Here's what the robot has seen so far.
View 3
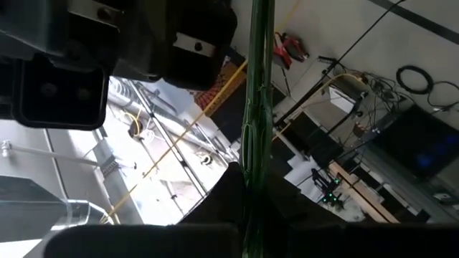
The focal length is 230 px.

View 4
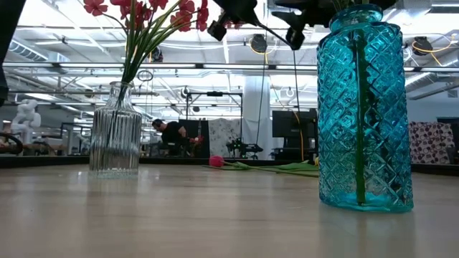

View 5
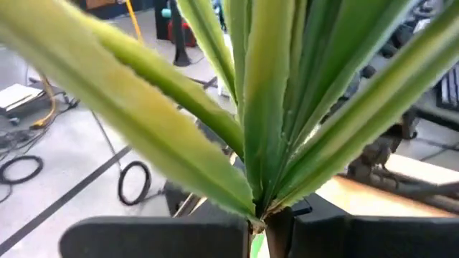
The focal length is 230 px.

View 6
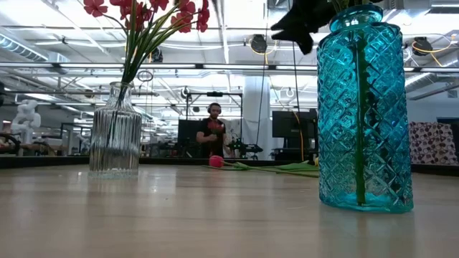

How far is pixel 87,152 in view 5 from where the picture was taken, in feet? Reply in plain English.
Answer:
It's about 6.4 ft away.
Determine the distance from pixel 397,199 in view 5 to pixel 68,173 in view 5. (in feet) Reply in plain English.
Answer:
It comes to 6.7 ft.
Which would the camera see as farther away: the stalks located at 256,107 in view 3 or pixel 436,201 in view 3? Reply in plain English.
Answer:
pixel 436,201 in view 3
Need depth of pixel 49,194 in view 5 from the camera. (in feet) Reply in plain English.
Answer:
Estimated at 5.3 ft.
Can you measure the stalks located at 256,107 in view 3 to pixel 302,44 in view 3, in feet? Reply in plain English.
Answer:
Around 10.6 ft, point to point.
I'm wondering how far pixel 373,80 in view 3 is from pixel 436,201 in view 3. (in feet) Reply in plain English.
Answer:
Around 4.2 ft.
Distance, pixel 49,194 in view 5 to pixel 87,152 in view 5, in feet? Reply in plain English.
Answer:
1.4 ft
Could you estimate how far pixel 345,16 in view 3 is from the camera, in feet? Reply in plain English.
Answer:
6.4 ft or so.
